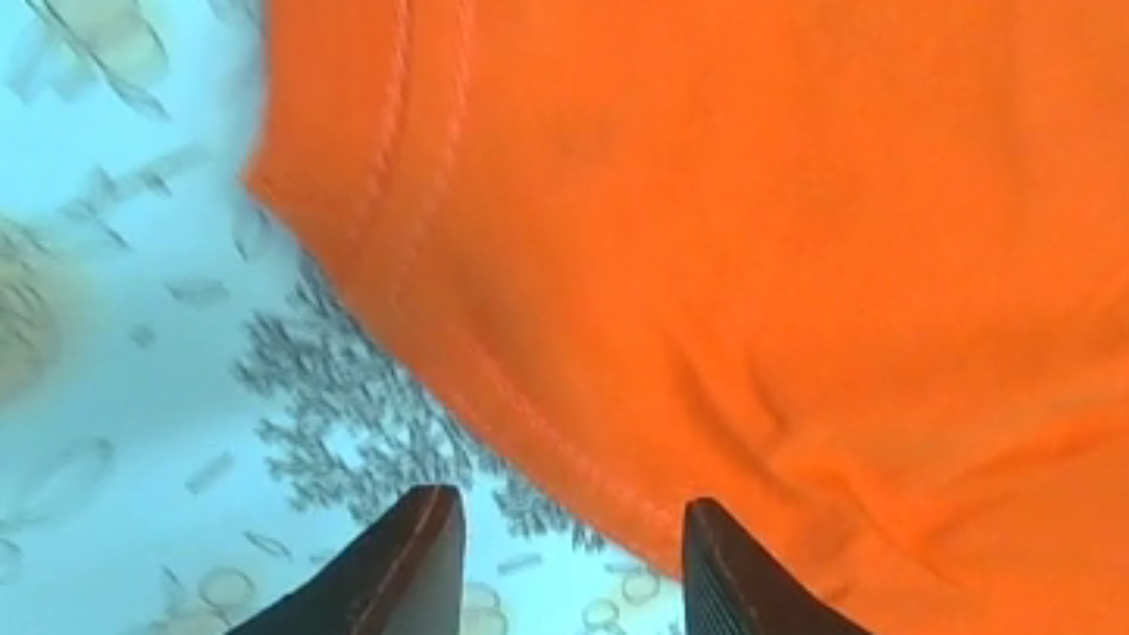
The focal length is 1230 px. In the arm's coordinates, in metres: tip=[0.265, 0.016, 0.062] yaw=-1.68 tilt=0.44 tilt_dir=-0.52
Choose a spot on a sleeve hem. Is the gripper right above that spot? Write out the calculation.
Sleeve hem: pixel (417, 204)
Where the gripper would land: (511, 351)
Gap right in the picture ≈ -0.013 m
Gap up in the picture ≈ 0.024 m
Picture right, in the arm's axes = (cos(yaw), sin(yaw)) = (cos(-1.68), sin(-1.68)) = (-0.109, -0.994)
Picture up, in the arm's axes = (-sin(yaw), cos(yaw)) = (0.994, -0.109)
Move = gap right × picture right + gap up × picture up = -0.013 × (-0.109, -0.994) + 0.024 × (0.994, -0.109) = (0.025, 0.010) m
Goal = tip + move = (0.265, 0.016) + (0.025, 0.010) = (0.290, 0.026) m
Length of the move = √(0.025² + 0.010²) = 0.027 m
Lined up (within 0.02 m)? 0.027 ≥ 0.02, so no
